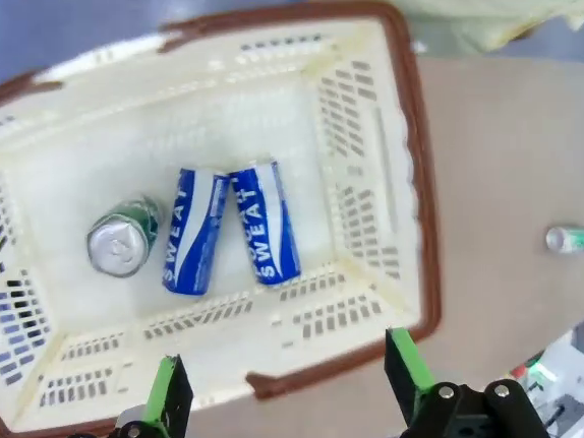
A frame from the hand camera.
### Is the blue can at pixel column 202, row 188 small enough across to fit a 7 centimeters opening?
yes

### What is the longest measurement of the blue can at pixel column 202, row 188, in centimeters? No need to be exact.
13 centimeters

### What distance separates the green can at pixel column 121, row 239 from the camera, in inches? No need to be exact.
11 inches

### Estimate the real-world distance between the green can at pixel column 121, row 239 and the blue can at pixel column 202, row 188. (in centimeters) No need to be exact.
11 centimeters

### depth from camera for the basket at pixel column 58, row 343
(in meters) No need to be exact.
0.37 meters

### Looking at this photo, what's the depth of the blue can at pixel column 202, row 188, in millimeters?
358 millimeters

